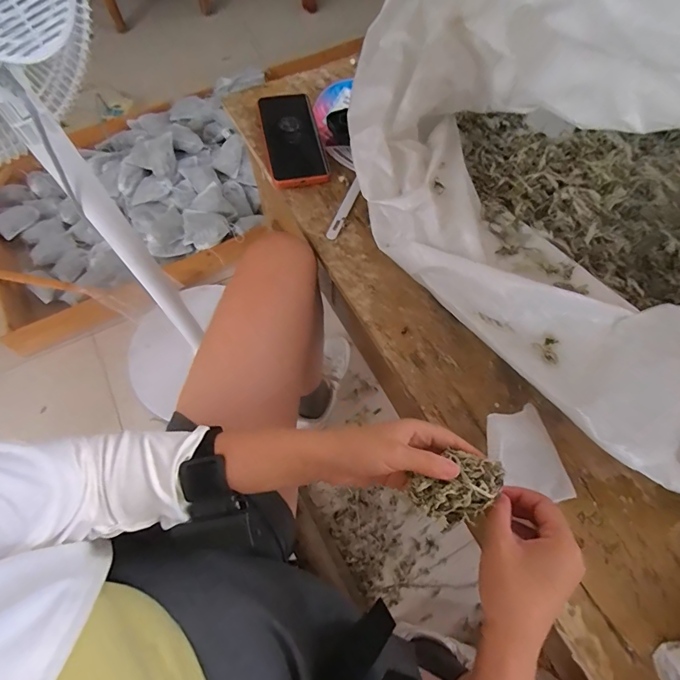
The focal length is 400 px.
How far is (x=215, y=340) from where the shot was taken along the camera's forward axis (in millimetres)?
461

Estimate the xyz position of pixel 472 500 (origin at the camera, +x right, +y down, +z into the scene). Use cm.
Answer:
(10.3, 12.4, 31.1)

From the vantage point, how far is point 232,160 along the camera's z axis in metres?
1.059

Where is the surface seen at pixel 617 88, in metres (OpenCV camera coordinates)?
(0.245, -0.222, 0.355)

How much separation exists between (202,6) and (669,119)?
1971mm

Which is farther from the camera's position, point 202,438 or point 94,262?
point 94,262

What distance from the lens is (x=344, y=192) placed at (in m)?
0.549

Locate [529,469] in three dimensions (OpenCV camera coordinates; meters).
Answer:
(0.181, 0.124, 0.384)

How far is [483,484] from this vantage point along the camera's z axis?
12.11 inches

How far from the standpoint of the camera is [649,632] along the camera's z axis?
0.343m

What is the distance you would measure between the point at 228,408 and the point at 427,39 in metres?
0.470

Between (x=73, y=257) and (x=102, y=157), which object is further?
(x=102, y=157)

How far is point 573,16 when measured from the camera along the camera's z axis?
327mm

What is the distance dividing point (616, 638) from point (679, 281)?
1.237 feet

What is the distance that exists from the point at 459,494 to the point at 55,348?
1052 mm

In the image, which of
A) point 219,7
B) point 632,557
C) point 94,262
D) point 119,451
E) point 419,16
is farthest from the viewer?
point 219,7

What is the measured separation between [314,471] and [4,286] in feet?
3.532

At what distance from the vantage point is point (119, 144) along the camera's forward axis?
1225mm

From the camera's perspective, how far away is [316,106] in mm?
608

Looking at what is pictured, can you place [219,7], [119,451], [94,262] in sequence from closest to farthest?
[119,451] → [94,262] → [219,7]

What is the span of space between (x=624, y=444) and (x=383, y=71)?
17.98 inches

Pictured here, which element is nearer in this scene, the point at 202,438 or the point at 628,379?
the point at 202,438

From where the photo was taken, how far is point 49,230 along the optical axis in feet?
3.721
